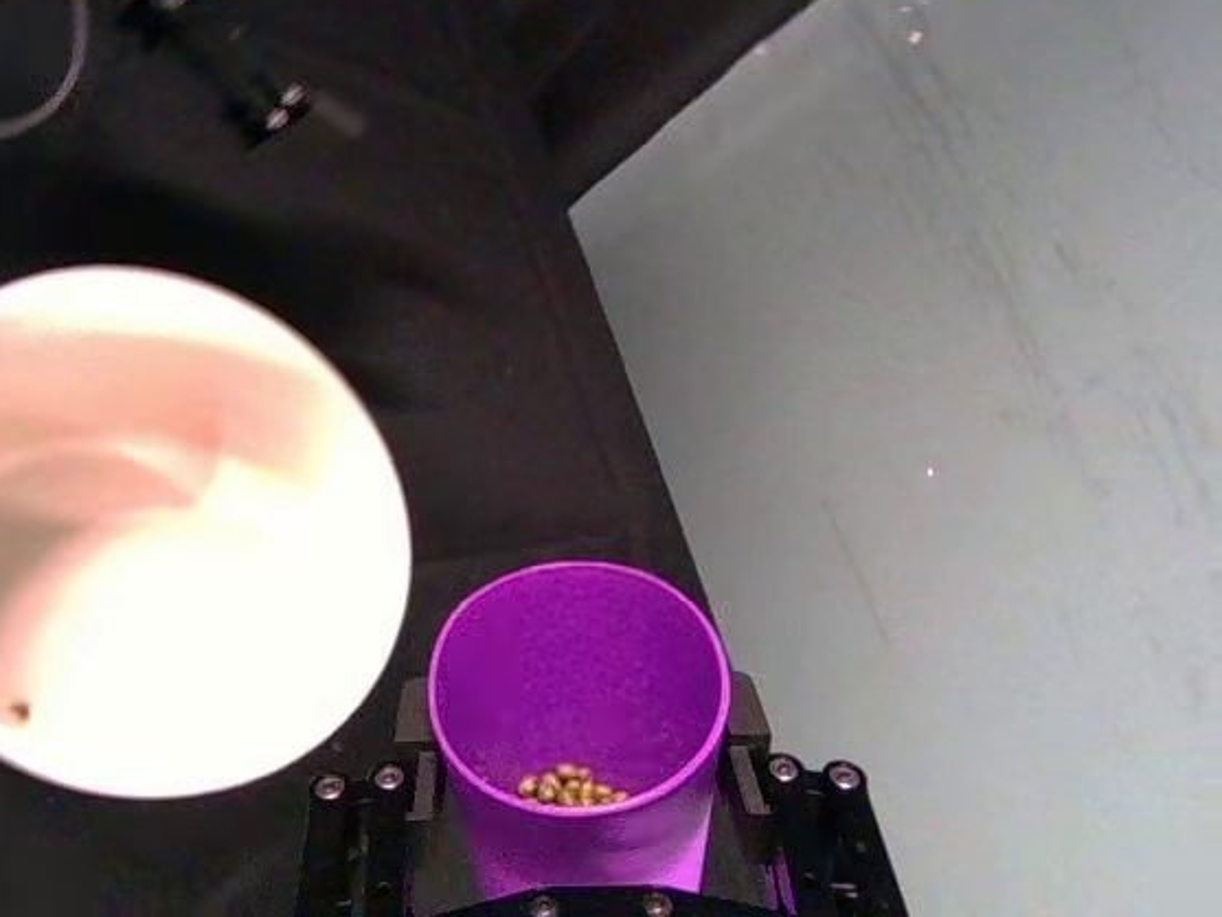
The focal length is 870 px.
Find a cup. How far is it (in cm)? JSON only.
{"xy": [128, 516], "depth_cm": 26.7}
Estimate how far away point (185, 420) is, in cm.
27.2
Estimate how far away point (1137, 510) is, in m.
0.575
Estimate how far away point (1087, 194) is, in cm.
60.4
